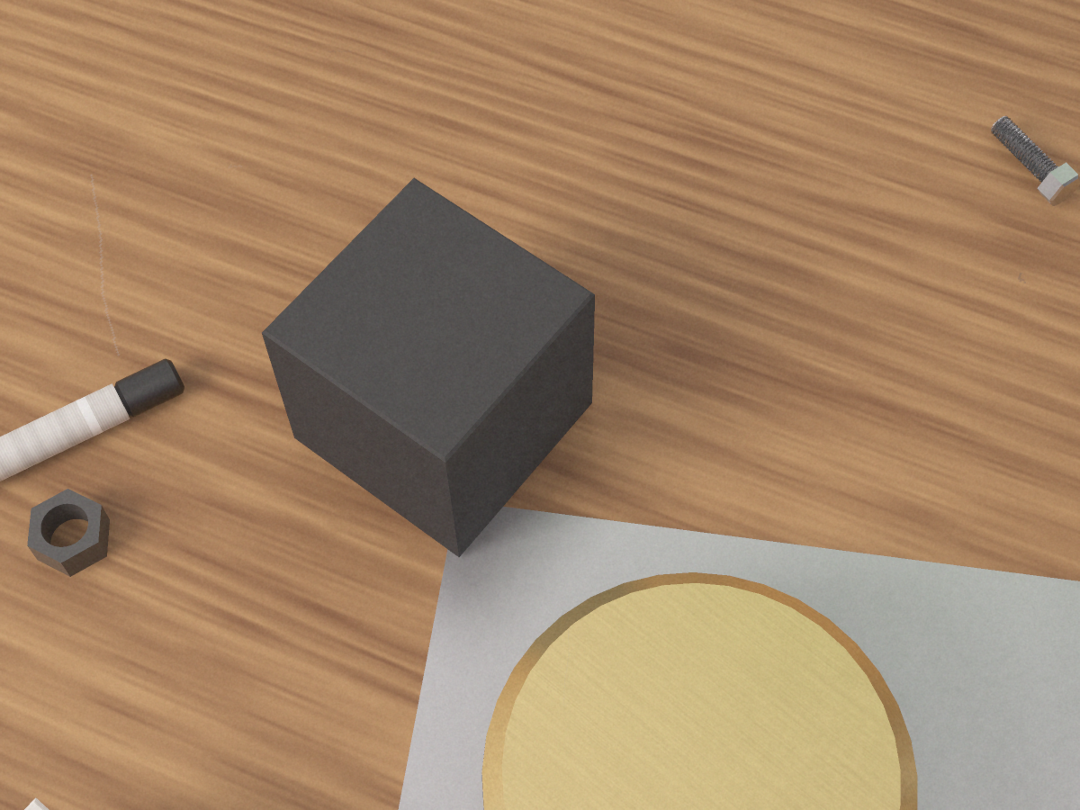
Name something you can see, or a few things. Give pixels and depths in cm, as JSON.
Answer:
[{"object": "block", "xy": [435, 364], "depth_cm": 35.5}]

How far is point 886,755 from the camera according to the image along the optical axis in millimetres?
330

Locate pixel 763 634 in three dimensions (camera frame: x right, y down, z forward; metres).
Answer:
(0.045, 0.046, 0.342)

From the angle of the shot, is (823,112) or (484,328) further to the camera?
(823,112)

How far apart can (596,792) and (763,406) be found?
11.7 centimetres

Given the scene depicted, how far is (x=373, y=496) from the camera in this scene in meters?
0.40

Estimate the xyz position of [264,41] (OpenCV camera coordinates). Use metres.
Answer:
(-0.075, -0.099, 0.462)

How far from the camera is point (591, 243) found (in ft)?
1.41

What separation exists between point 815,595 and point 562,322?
0.284 ft

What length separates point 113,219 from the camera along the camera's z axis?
43.6 cm

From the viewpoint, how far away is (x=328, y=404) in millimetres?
366

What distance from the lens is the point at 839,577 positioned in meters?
0.39

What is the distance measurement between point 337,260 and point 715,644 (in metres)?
0.12

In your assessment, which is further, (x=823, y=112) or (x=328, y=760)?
(x=823, y=112)

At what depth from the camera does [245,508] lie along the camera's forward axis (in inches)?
15.61

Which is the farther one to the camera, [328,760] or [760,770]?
[328,760]

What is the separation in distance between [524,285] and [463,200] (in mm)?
80

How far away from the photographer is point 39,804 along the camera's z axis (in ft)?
1.06
